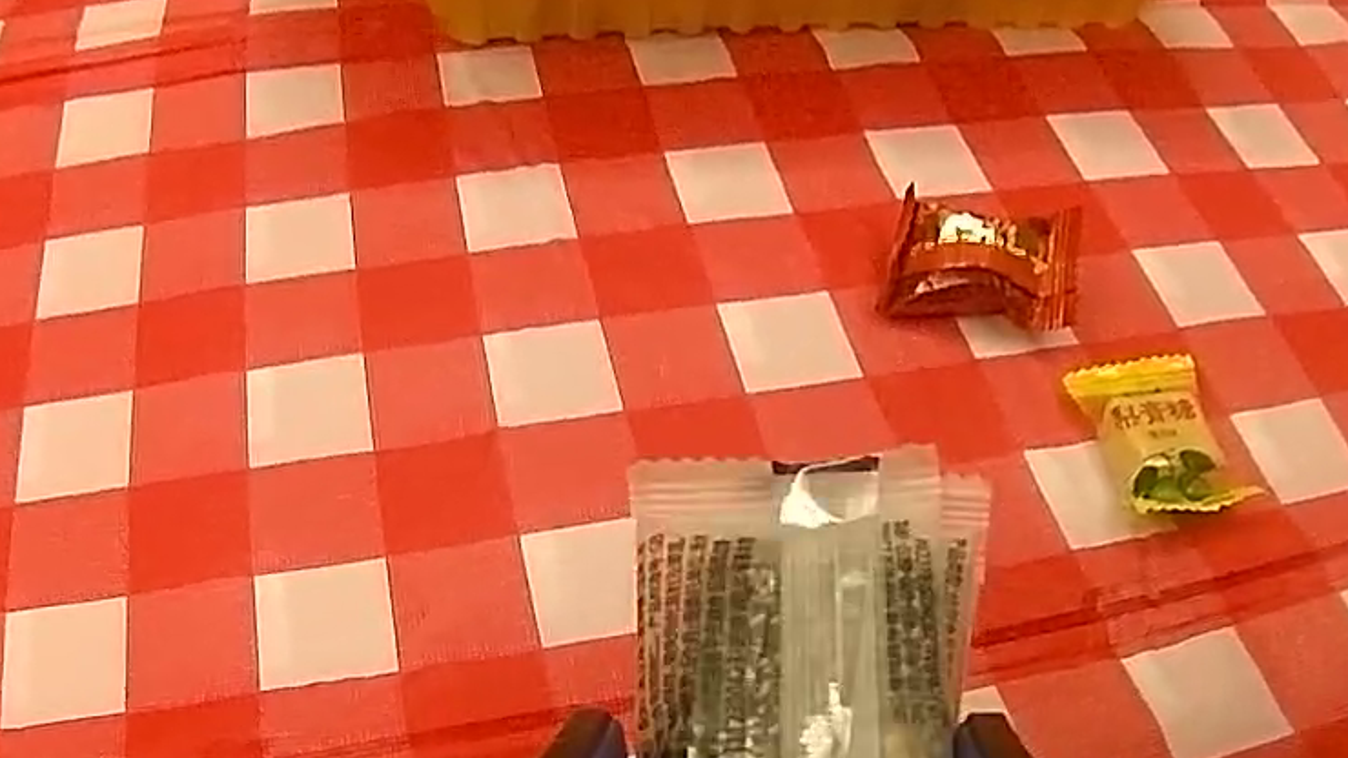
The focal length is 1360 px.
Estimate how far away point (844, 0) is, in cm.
38.4
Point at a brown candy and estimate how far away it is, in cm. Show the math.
Pixel: (955, 265)
Edges: (891, 251), (1075, 271)
Apparent size = sqrt((1075 - 891)^2 + (271 - 251)^2) = 185 px
True size ≈ 4.4 cm
Distance from the camera = focal length * true size / apparent size = 1360 * 4.4 / 185 = 32.3 cm
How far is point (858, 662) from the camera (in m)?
0.157
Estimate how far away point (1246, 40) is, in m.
0.420
